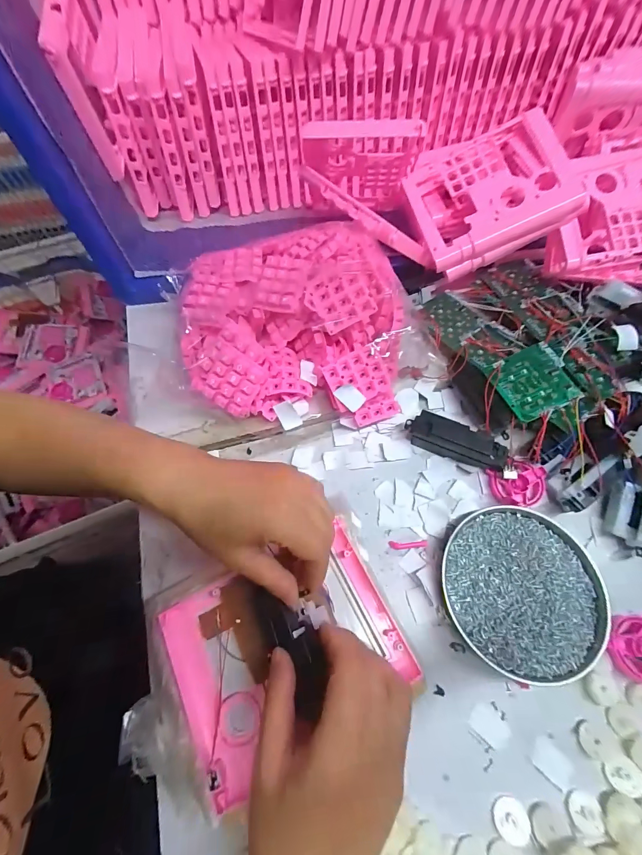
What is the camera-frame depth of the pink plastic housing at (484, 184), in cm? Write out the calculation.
Edges: (418, 232), (569, 161)
Real span across the line of sight: about 19.5 cm
Span in the image = sqrt((569 - 418)^2 + (232 - 161)^2) = 167 px
Focal length: about 350 px
Depth = focal length * real span / span in the image = 350 * 19.5 / 167 = 40.9 cm
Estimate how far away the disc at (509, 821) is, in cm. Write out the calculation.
Edges: (502, 796), (521, 847)
Real span across the line of sight: about 3.9 cm
Span in the image = sqrt((521 - 502)^2 + (847 - 796)^2) = 54 px
Depth = focal length * real span / span in the image = 350 * 3.9 / 54 = 25.3 cm
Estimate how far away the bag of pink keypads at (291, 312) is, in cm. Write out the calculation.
Edges: (181, 320), (404, 320)
Real span across the line of sight: about 23.8 cm
Span in the image = 404 - 181 = 223 px
Depth = focal length * real span / span in the image = 350 * 23.8 / 223 = 37.4 cm
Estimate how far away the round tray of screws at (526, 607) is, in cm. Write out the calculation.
Edges: (524, 508), (524, 684)
Real span across the line of sight: about 15.5 cm
Span in the image = 684 - 508 = 176 px
Depth = focal length * real span / span in the image = 350 * 15.5 / 176 = 30.8 cm
